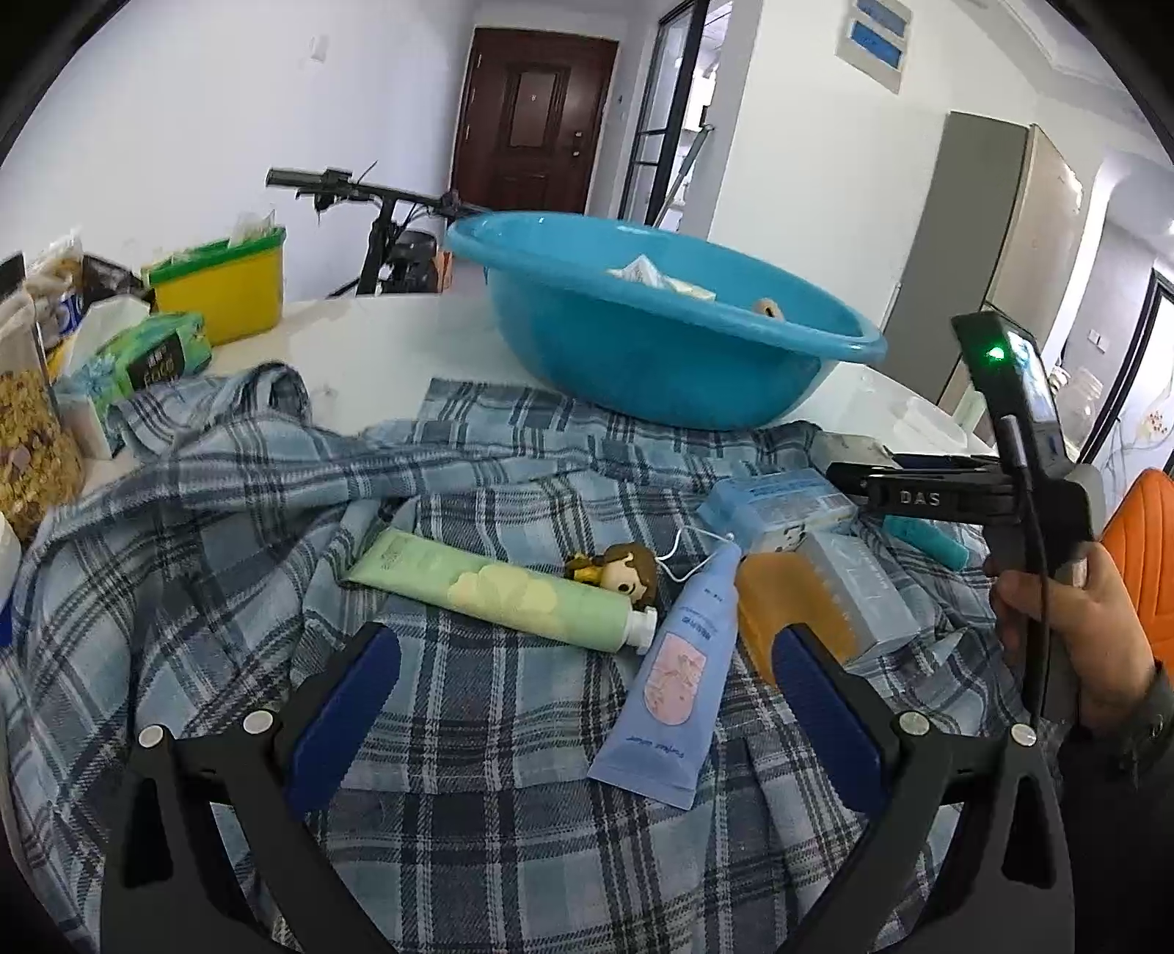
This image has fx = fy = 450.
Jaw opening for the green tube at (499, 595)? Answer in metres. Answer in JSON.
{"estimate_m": 0.022}
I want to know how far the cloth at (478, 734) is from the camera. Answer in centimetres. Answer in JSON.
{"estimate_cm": 12.6}
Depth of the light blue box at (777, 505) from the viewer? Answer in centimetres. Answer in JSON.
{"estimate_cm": 20.2}
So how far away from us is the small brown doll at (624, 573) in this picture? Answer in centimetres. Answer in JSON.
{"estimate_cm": 16.1}
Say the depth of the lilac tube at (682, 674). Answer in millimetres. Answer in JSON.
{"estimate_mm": 144}
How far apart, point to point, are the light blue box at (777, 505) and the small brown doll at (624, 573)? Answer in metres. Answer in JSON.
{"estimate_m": 0.091}
